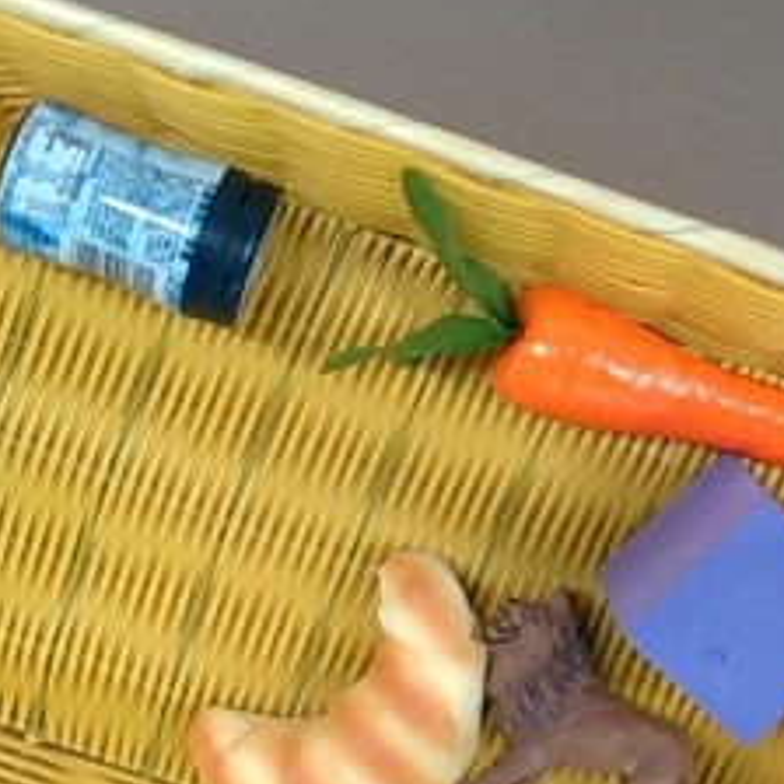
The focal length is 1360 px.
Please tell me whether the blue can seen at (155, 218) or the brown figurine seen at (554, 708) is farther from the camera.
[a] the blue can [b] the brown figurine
[b]
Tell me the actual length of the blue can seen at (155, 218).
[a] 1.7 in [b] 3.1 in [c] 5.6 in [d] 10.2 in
[b]
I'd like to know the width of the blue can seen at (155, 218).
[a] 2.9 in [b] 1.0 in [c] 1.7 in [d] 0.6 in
[c]
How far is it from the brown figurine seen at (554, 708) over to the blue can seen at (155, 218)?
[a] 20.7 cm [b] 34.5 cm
[a]
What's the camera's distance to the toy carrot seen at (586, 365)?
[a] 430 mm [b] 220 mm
[a]
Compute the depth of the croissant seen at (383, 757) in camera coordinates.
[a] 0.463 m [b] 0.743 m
[a]
